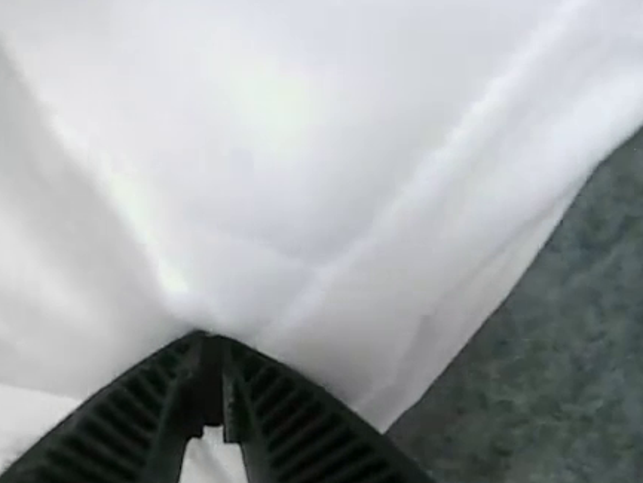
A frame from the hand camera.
How far is the bench seen at (634, 358) away from the white shirt seen at (250, 106)? Reply in plain English.
The Euclidean distance from the bench seen at (634, 358) to the white shirt seen at (250, 106) measures 7.4 centimeters.
How far is the point at (403, 220) away from the point at (257, 382)? Reply in plain English.
The Euclidean distance from the point at (403, 220) to the point at (257, 382) measures 3.5 centimeters.
How far is the point at (92, 326) away from the point at (340, 189)? Reply in plain English.
The Euclidean distance from the point at (92, 326) to the point at (340, 189) measures 5.2 centimeters.
How far is the point at (475, 189) away from the point at (107, 281)? Reply in plain English.
The Euclidean distance from the point at (475, 189) to the point at (107, 281) measures 6.3 centimeters.
Tell me if the white shirt seen at (250, 106) is nearer to the camera than 20 centimeters. Reply YES or NO.
YES
